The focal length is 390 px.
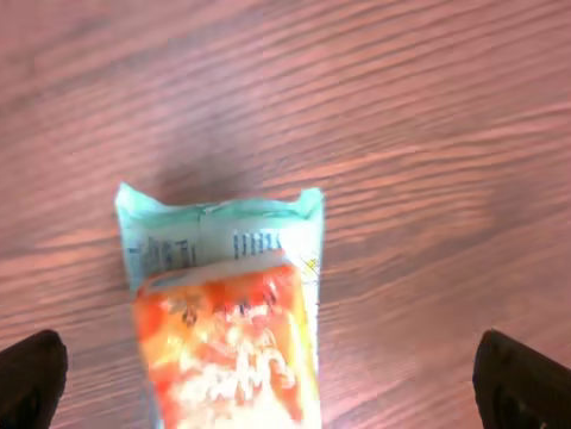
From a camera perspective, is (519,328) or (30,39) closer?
(30,39)

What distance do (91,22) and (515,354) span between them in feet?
0.84

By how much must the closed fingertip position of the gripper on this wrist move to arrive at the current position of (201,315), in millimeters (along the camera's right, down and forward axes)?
(-19, -3, 22)

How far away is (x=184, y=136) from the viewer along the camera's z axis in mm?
237

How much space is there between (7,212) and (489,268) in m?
0.33

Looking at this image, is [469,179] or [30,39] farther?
[469,179]

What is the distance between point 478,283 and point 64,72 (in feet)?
1.02

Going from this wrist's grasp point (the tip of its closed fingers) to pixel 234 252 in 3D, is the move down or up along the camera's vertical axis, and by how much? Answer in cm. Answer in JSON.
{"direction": "up", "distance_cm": 2.1}

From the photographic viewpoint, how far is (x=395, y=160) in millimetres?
268

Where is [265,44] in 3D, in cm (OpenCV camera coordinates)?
(-1.3, -10.7, 24.3)

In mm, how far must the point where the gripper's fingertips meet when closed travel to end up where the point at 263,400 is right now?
41

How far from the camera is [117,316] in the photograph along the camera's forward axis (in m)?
0.24

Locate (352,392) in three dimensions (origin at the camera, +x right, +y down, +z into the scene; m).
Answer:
(0.047, 0.127, 0.276)

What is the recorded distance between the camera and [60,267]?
0.23 metres

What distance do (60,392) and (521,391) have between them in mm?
102

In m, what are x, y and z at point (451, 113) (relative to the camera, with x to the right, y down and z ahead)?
(0.115, -0.070, 0.274)

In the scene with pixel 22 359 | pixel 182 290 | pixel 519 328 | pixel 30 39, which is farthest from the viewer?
pixel 519 328

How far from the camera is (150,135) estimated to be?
233 millimetres

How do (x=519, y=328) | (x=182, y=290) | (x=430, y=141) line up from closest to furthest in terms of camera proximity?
(x=182, y=290), (x=430, y=141), (x=519, y=328)

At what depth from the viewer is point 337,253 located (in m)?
0.27

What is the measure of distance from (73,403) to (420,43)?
327 mm

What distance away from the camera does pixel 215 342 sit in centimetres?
11.9

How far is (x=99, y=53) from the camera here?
222 millimetres

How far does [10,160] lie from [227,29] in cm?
15.2

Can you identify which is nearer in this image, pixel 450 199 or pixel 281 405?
pixel 281 405

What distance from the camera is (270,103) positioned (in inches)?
9.70

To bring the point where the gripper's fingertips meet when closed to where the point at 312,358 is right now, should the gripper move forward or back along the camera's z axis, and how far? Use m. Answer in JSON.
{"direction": "forward", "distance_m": 0.035}
